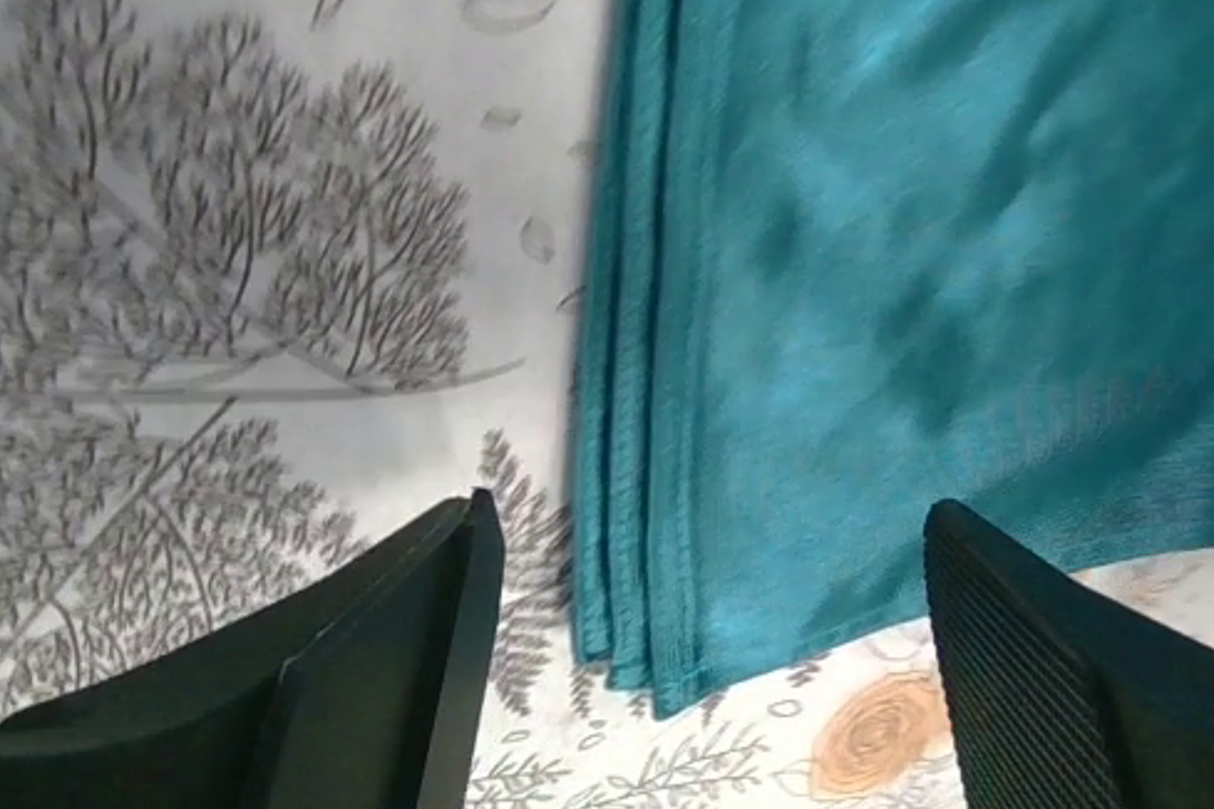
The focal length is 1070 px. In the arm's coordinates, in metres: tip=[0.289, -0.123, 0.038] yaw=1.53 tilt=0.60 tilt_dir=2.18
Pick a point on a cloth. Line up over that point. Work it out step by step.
Cloth: pixel (1061, 23)
Going straight down, the gripper lands at: (625, 417)
Offset right in the picture ≈ 0.080 m
Offset up in the picture ≈ 0.053 m
Picture right, in the arm's axes = (cos(yaw), sin(yaw)) = (cos(1.53), sin(1.53)) = (0.041, 0.999)
Picture up, in the arm's axes = (-sin(yaw), cos(yaw)) = (-0.999, 0.041)
Move = offset right × picture right + offset up × picture up = 0.080 × (0.041, 0.999) + 0.053 × (-0.999, 0.041) = (-0.050, 0.082) m
Goal = tip + move = (0.289, -0.123) + (-0.050, 0.082) = (0.239, -0.041) m
Distance to move = √((-0.050)² + 0.082²) = 0.096 m
Lined up before moving (within 0.02 m)? 0.096 ≥ 0.02, so no
